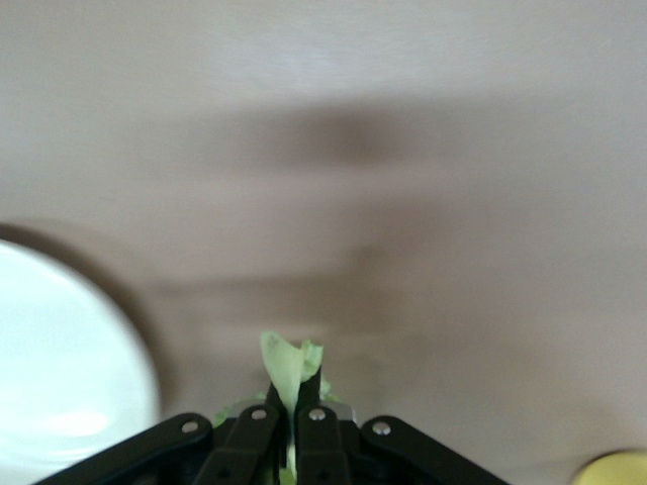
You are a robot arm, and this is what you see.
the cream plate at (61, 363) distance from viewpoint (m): 0.250
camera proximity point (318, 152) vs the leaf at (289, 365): leaf at (289, 365)
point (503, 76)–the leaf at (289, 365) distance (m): 0.161
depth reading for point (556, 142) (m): 0.190
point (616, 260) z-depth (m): 0.208
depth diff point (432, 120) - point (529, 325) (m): -0.035
